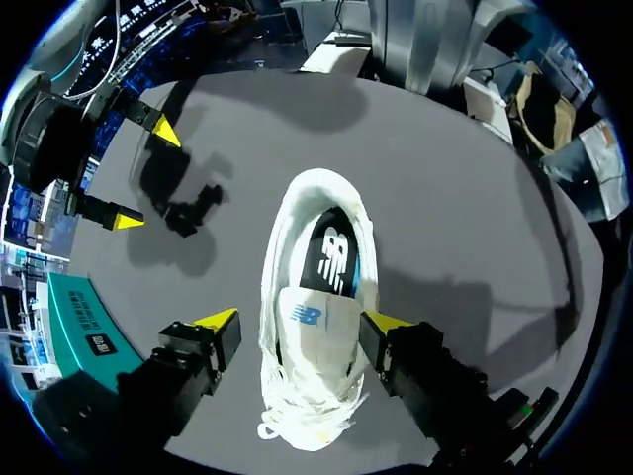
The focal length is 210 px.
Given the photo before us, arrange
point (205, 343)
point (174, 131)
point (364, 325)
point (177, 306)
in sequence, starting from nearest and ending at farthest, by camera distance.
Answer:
point (205, 343) → point (364, 325) → point (177, 306) → point (174, 131)

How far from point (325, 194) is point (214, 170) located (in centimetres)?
22.5

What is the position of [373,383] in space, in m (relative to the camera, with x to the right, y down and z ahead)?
(0.075, 0.172, 0.193)

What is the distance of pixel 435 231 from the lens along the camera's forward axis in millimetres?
216

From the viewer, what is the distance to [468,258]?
202mm

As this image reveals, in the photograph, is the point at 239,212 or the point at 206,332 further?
the point at 239,212

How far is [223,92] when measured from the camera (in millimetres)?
326

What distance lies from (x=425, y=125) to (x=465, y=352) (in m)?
0.320

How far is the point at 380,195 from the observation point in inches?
9.27

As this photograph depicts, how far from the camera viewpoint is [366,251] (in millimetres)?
139

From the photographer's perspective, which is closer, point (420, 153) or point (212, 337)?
point (212, 337)

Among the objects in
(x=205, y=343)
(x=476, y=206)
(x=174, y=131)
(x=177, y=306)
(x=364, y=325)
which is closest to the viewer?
(x=205, y=343)

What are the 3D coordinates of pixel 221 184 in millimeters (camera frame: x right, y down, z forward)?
(-126, -75, 276)

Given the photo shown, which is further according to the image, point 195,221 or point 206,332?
point 195,221

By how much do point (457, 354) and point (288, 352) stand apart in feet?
0.700

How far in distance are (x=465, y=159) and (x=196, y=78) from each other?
2.017ft

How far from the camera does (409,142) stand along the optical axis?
24.2cm

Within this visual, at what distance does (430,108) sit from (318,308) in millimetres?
336

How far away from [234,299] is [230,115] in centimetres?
30.0

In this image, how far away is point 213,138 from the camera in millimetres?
300

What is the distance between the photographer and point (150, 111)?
0.401 ft

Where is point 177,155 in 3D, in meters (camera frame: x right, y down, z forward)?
(-0.242, -0.149, 0.309)

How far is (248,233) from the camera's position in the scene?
25.4 cm
